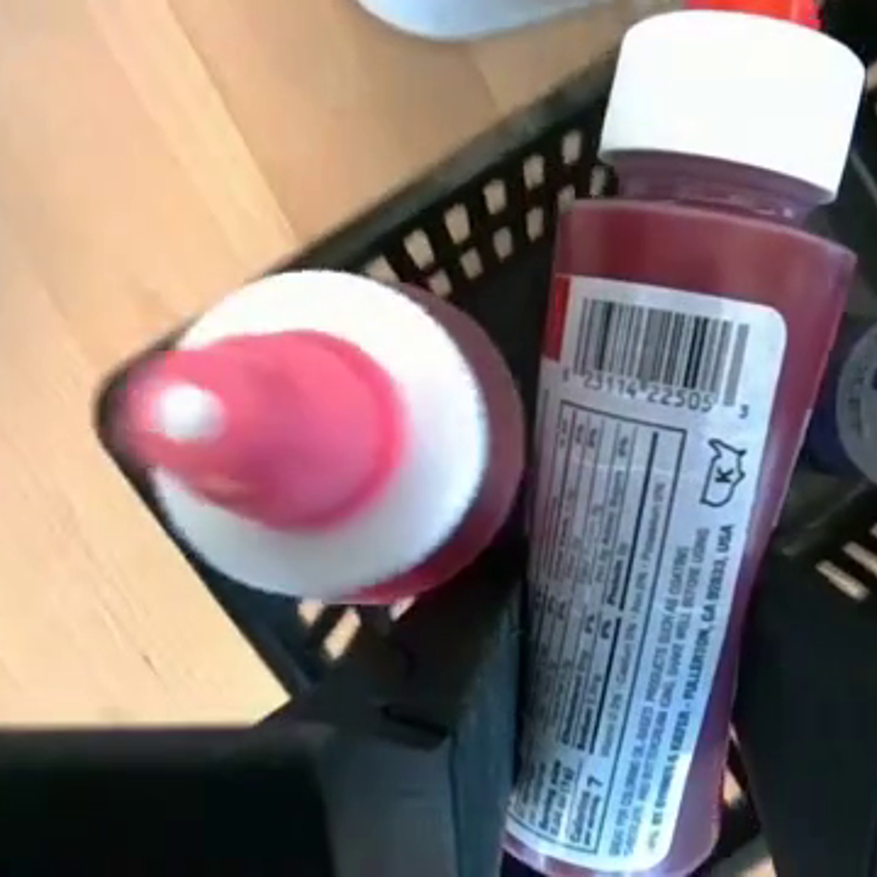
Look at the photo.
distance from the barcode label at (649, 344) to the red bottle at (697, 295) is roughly 0.007 m
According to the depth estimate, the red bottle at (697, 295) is 0.077 m from the camera.
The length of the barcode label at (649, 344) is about 0.017 m.
